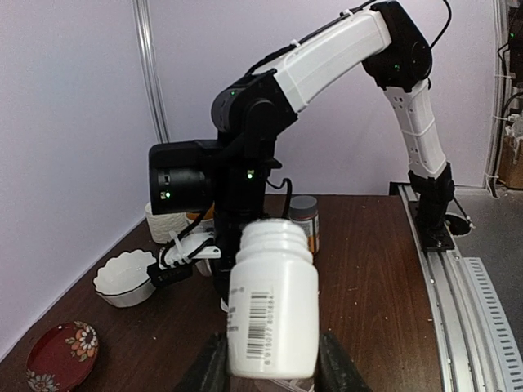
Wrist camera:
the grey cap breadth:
4.7 cm
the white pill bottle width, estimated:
2.9 cm
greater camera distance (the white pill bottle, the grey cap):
The grey cap
